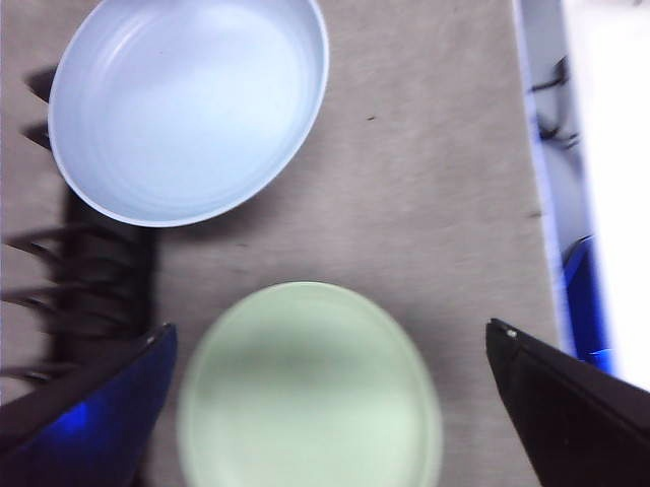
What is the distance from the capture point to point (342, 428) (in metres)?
0.341

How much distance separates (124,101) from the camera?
35.3cm

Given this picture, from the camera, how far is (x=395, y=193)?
1.249 feet

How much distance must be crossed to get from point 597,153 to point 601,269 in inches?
3.41

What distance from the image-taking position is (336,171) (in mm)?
404

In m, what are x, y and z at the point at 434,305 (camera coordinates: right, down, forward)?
(0.076, 0.047, 0.347)

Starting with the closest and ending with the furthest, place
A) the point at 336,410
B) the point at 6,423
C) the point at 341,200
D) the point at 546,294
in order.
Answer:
the point at 6,423
the point at 546,294
the point at 336,410
the point at 341,200

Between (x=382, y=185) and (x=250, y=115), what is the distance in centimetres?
12.1

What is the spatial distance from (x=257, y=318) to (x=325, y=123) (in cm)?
18.5

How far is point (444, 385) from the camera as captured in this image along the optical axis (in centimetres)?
33.0

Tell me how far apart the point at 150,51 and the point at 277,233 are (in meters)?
0.174

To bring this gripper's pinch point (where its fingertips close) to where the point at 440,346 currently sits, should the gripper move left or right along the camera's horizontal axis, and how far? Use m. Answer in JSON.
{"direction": "right", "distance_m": 0.079}

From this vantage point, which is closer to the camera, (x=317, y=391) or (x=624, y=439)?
(x=624, y=439)

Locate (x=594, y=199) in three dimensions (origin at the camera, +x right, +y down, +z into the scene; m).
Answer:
(0.190, -0.033, 0.336)

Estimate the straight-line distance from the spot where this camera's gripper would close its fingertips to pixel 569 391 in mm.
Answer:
67

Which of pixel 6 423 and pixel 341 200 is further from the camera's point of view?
pixel 341 200

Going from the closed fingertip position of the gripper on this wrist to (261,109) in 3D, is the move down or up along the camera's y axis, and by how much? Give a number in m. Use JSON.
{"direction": "up", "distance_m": 0.128}

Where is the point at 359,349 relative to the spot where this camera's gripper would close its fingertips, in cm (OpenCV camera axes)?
(2.0, 5.3, 21.7)

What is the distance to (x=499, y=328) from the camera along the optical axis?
10.6 cm

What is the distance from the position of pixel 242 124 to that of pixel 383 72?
148mm

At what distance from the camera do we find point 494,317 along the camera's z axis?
1.084 feet

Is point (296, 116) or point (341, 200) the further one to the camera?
point (341, 200)

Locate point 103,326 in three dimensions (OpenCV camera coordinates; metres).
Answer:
(-0.209, 0.075, 0.421)

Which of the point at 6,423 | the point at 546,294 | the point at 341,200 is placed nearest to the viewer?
the point at 6,423

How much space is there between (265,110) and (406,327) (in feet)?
0.639

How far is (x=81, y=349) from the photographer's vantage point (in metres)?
0.427

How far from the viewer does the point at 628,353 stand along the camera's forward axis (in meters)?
0.306
